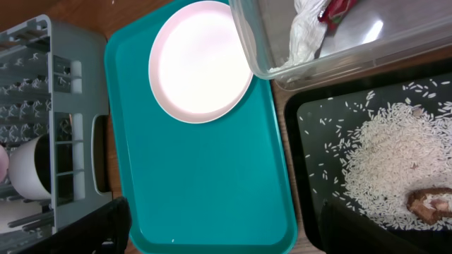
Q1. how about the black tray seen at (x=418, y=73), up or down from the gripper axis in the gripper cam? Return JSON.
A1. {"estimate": "up"}

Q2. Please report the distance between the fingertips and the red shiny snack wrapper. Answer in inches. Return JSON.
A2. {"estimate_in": 10.5}

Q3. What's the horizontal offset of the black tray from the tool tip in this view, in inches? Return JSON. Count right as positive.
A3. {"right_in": 8.4}

